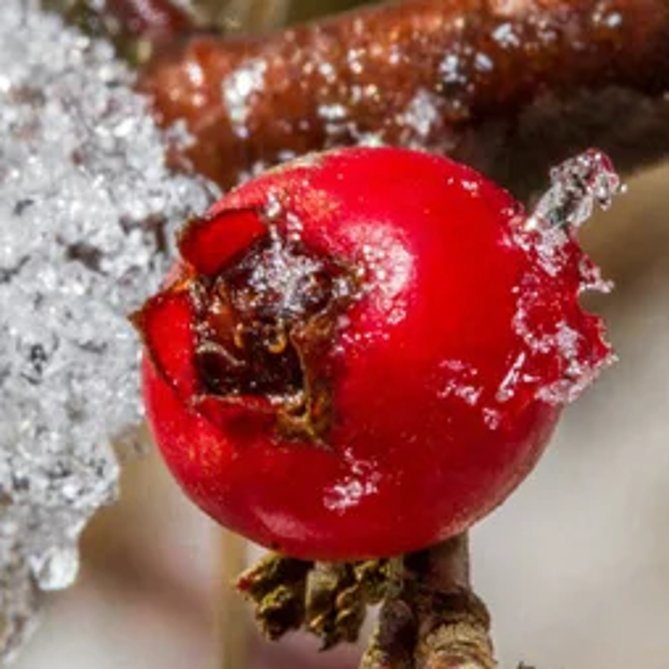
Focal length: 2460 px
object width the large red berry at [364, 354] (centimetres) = 1.0
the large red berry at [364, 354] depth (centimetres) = 5.2
